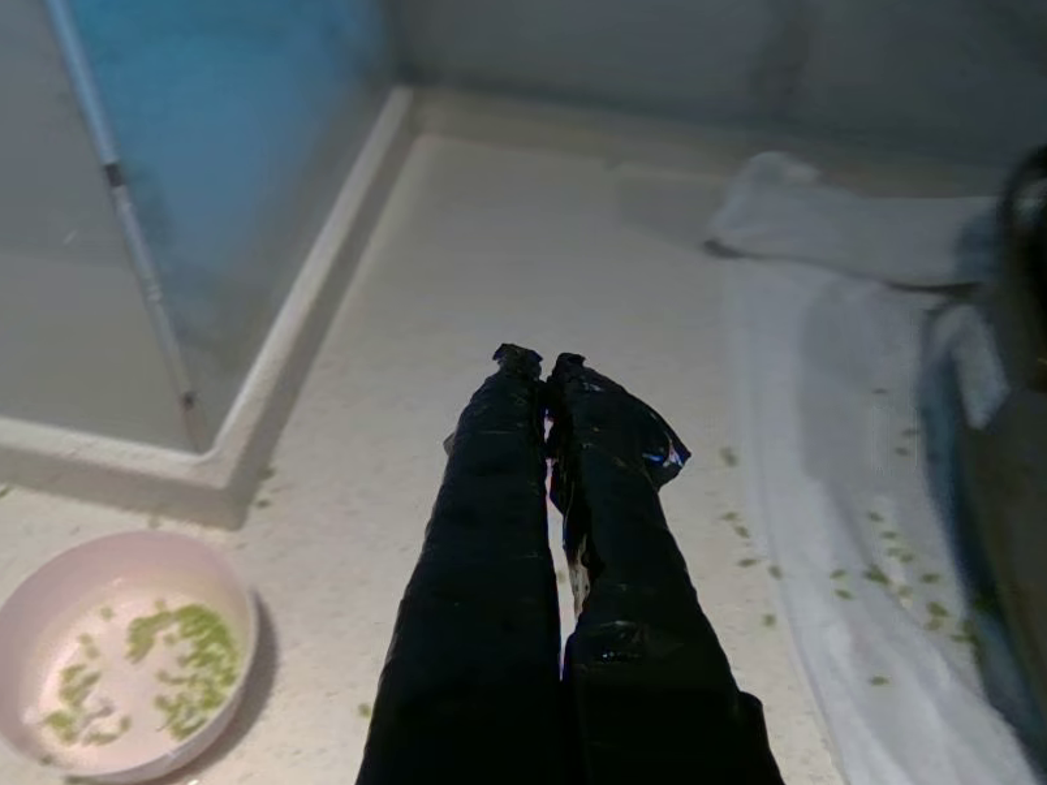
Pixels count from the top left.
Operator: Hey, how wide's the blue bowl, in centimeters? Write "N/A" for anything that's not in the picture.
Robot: N/A
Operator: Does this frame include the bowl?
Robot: Yes.
